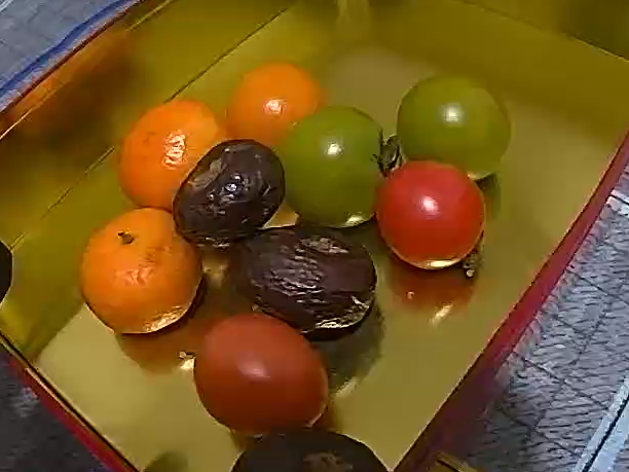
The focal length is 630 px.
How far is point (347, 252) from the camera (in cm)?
17.0
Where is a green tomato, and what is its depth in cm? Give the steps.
Pixel: (450, 121)
Edge pixels: (399, 107), (509, 140)
Span in the image = √((509 - 399)² + (140 - 107)²) = 115 px
Real span ≈ 3.6 cm
Distance from the camera = focal length · real span / span in the image = 630 · 3.6 / 115 = 19.7 cm
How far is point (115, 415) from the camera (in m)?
0.172
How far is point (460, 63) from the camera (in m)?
0.243
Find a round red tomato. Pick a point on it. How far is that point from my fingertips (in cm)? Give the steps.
Where the fingertips would meet: at (384, 466), depth ≈ 12.9 cm
Round red tomato: at (428, 210), depth ≈ 17.2 cm
Forward = object depth - fingertip depth = 17.2 - 12.9 = 4.3 cm
Right of the fingertips ≈ 1.2 cm
Down from the fingertips ≈ -5.9 cm
Distance = √(forward² + right² + down²) = √(4.3² + 1.2² + (-5.9)²) = 7.4 cm
